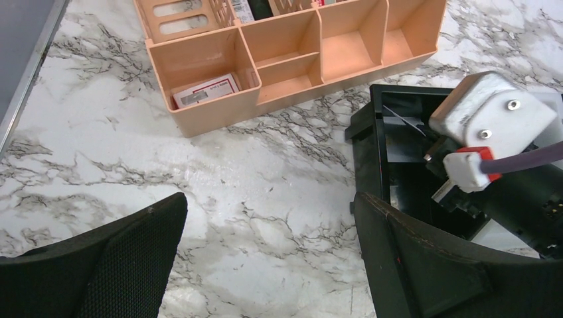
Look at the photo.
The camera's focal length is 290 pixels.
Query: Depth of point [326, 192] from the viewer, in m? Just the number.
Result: 0.344
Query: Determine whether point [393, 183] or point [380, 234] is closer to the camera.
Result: point [380, 234]
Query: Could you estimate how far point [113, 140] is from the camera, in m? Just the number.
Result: 0.310
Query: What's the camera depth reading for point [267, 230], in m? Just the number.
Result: 0.324
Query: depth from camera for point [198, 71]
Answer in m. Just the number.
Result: 0.312
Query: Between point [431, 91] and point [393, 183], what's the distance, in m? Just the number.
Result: 0.119
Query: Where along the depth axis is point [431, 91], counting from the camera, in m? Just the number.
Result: 0.301
